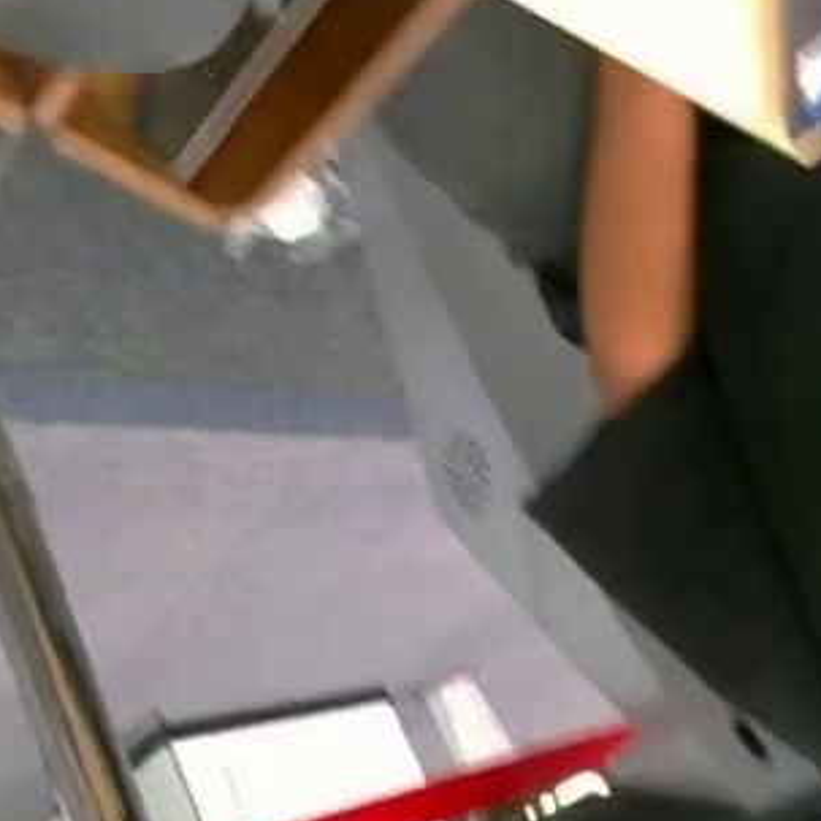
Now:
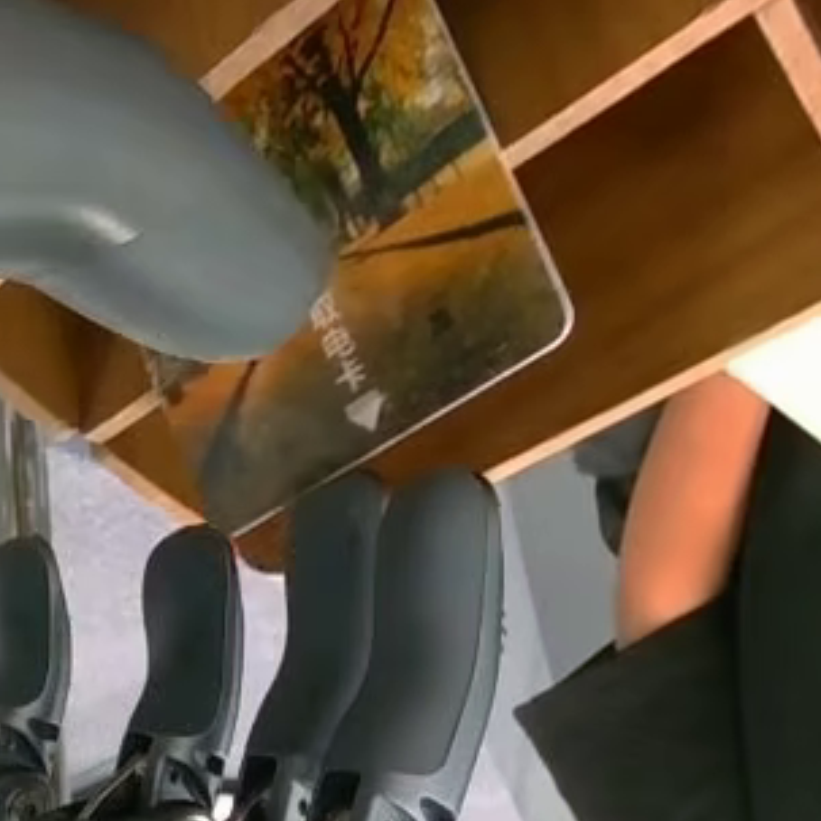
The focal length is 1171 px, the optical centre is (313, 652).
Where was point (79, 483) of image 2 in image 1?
[37, 450]
